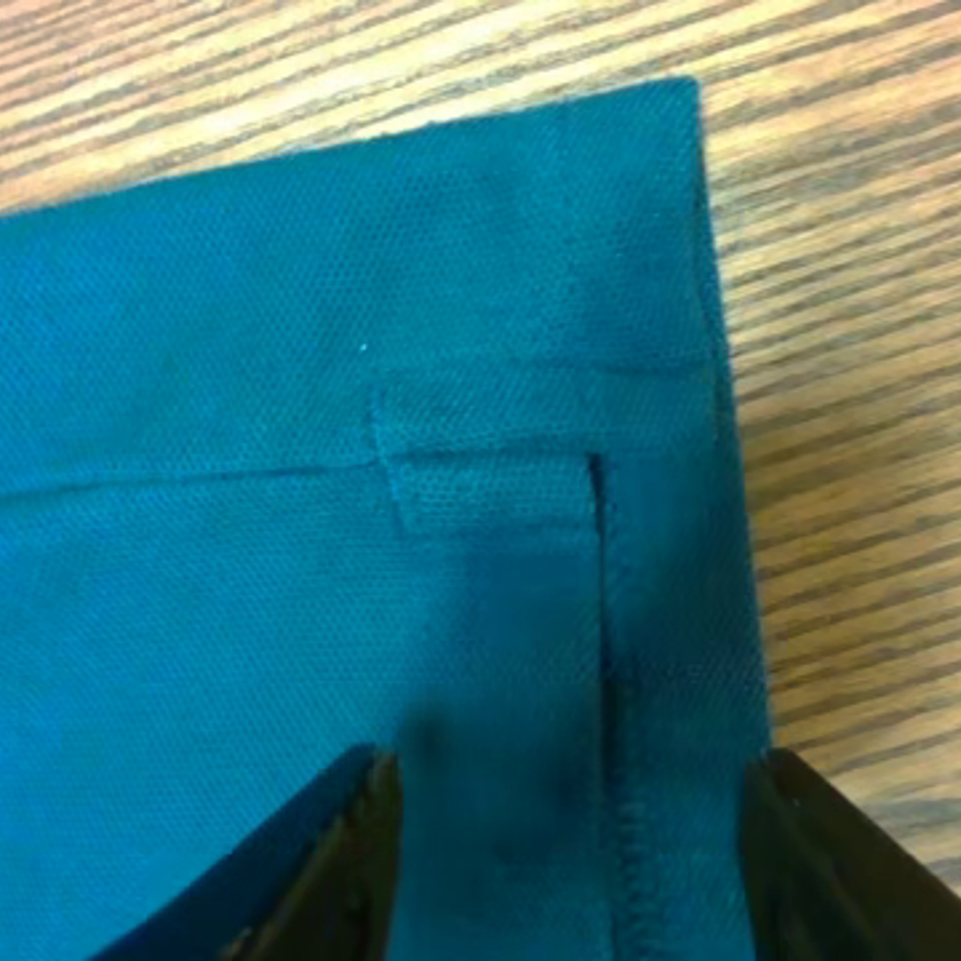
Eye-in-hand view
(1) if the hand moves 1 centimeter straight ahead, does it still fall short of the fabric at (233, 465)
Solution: yes
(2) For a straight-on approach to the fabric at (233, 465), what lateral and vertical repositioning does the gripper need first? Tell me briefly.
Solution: 4.3 centimeters left and 2.6 centimeters up in the gripper's frame.
